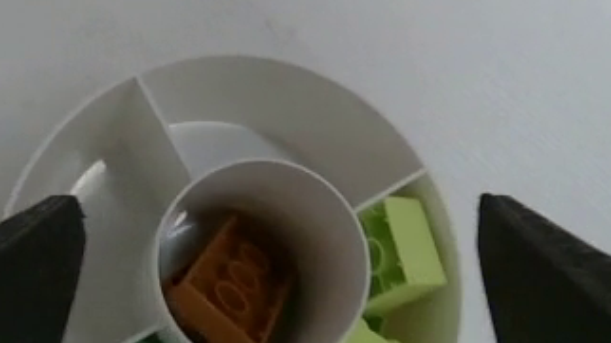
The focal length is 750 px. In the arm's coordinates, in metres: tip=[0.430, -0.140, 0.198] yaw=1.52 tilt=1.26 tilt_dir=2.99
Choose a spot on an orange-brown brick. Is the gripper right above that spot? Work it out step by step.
Orange-brown brick: pixel (228, 300)
Where the gripper would land: (198, 273)
Offset right in the image ≈ 0.010 m
Offset up in the image ≈ -0.006 m
Image right, in the arm's axes = (cos(yaw), sin(yaw)) = (cos(1.52), sin(1.52)) = (0.051, 0.999)
Image up, in the arm's axes = (-sin(yaw), cos(yaw)) = (-0.999, 0.051)
Move = offset right × image right + offset up × image up = 0.010 × (0.051, 0.999) + (-0.006) × (-0.999, 0.051) = (0.007, 0.010) m
Target = tip + move = (0.430, -0.140) + (0.007, 0.010) = (0.437, -0.130) m
Length of the move = √(0.007² + 0.010²) = 0.012 m
Lined up (within 0.02 m)? 0.012 < 0.02, so yes
